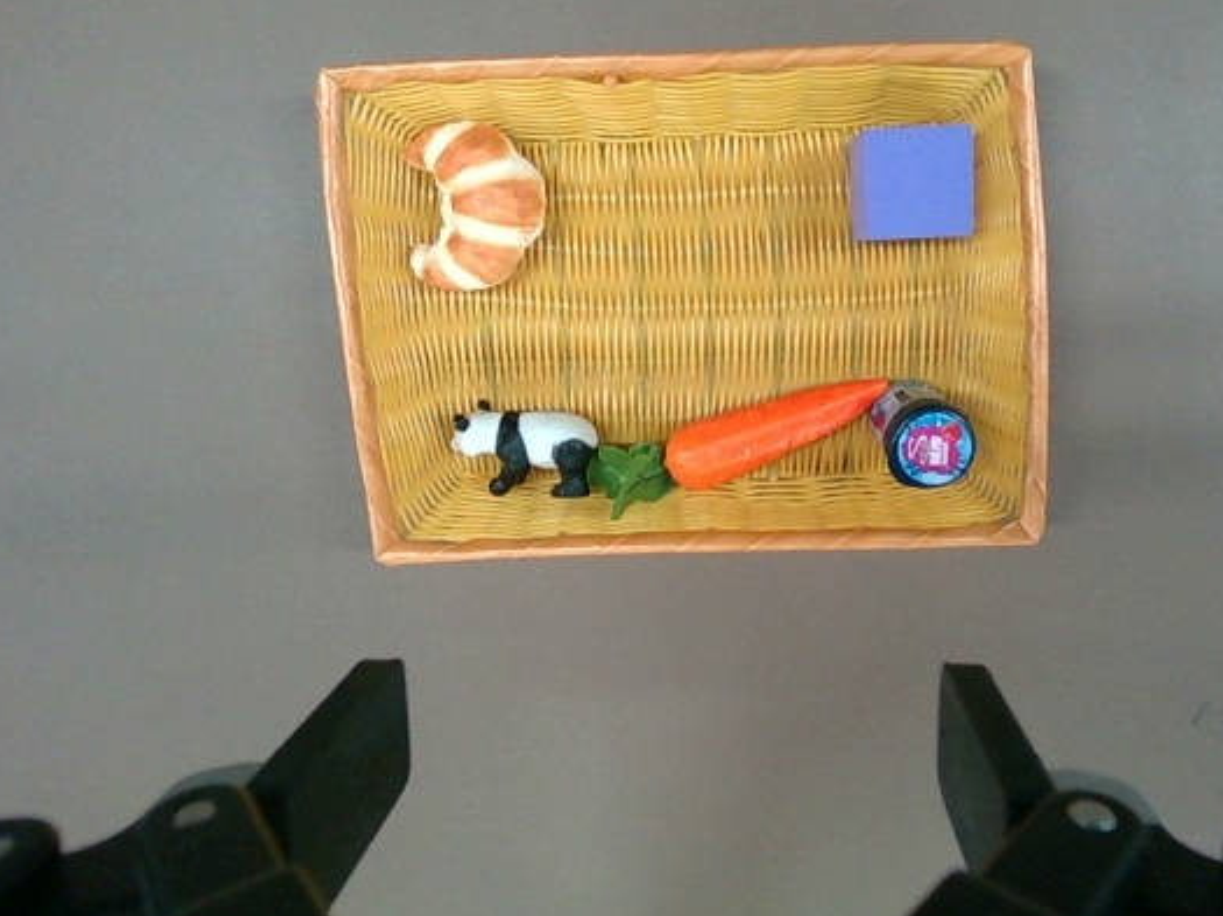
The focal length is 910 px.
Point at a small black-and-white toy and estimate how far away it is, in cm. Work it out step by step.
Pixel: (560, 441)
Edges: (452, 443), (588, 461)
Span in the image = √((588 - 452)² + (461 - 443)²) = 137 px
Physical span ≈ 8.6 cm
Depth = focal length × physical span / span in the image = 910 × 8.6 / 137 = 57.1 cm
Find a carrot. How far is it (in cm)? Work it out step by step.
Pixel: (725, 446)
Edges: (669, 468), (888, 380)
Span in the image = √((888 - 669)² + (468 - 380)²) = 236 px
Physical span ≈ 14.5 cm
Depth = focal length × physical span / span in the image = 910 × 14.5 / 236 = 55.9 cm
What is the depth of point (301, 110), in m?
0.56
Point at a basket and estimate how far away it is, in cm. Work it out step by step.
Pixel: (700, 283)
Edges: (341, 316), (1044, 292)
Span in the image = √((1044 - 341)² + (316 - 292)²) = 703 px
Physical span ≈ 39.9 cm
Depth = focal length × physical span / span in the image = 910 × 39.9 / 703 = 51.6 cm
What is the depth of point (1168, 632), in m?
0.60
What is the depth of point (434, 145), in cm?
52.9
